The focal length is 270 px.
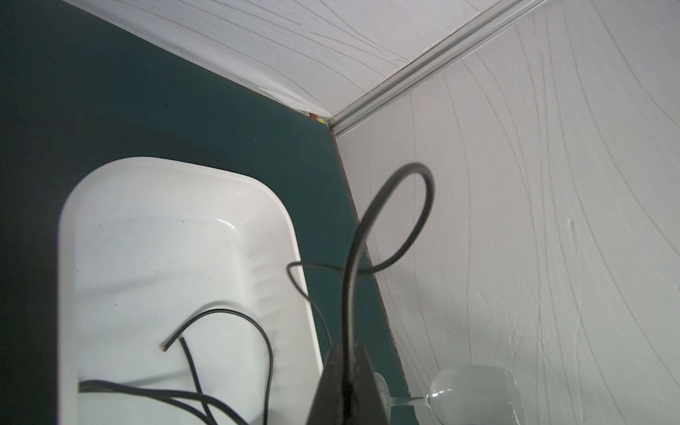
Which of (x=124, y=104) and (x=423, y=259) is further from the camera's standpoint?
(x=423, y=259)

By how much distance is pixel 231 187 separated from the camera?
0.773ft

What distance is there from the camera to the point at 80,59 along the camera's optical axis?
0.225 meters

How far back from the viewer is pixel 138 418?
18.0cm

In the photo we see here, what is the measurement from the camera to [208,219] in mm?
260

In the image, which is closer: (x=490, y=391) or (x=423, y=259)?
(x=490, y=391)

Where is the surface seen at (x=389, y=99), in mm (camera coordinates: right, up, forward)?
(98, 211, 537)

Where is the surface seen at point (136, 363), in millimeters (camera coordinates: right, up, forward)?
(-141, -98, 188)

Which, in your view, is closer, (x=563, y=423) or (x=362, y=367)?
(x=362, y=367)

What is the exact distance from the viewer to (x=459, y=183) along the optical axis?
474 mm

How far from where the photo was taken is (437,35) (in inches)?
17.37

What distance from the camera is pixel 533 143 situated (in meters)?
0.417

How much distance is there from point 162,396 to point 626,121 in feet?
1.943

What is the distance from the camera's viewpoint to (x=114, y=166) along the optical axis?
0.160m

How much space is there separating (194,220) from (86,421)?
0.142m

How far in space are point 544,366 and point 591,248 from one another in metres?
0.179

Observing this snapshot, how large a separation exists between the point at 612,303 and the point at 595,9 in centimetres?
38.8
